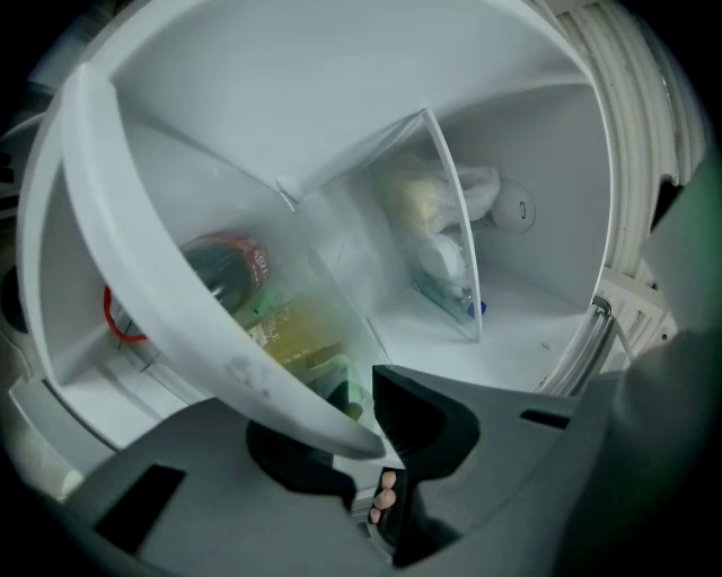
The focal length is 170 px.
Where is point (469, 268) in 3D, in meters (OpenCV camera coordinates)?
(0.171, -0.027, 0.239)

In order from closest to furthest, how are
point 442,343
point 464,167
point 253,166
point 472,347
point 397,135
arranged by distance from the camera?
1. point 253,166
2. point 397,135
3. point 464,167
4. point 472,347
5. point 442,343

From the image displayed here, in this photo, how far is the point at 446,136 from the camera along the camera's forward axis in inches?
11.74

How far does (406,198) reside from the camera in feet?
1.020

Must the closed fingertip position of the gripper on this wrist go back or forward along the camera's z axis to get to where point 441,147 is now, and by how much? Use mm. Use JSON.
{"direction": "forward", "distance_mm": 46}

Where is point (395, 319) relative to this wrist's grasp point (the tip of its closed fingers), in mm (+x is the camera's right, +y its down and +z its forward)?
(95, 46, 385)

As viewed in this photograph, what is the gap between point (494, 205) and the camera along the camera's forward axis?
1.009 ft

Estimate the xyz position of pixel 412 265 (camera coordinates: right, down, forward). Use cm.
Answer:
(15.3, -6.2, 49.0)

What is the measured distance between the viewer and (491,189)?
0.261m

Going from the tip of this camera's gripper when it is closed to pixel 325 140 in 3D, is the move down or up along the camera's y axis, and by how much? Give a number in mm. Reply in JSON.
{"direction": "up", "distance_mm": 199}

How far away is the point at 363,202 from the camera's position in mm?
426

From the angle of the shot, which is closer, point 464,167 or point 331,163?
point 331,163

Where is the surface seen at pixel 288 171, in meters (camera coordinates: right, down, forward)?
(-0.085, -0.135, 0.170)

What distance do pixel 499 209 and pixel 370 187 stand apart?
32.0cm

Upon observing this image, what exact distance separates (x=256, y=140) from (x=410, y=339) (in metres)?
0.451

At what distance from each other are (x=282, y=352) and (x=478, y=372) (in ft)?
1.155

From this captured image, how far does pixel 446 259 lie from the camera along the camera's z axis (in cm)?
30.7

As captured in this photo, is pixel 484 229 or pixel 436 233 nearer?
pixel 436 233

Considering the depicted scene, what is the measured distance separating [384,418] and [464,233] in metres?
0.237

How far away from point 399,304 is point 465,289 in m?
0.227

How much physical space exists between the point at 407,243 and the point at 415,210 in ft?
0.430

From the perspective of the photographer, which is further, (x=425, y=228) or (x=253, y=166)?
(x=425, y=228)

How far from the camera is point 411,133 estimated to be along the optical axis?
8.36 inches

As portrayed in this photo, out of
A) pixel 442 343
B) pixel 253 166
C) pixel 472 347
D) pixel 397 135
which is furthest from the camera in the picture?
pixel 442 343

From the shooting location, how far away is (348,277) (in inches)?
19.37

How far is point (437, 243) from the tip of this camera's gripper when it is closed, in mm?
278

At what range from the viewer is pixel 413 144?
33.2 centimetres
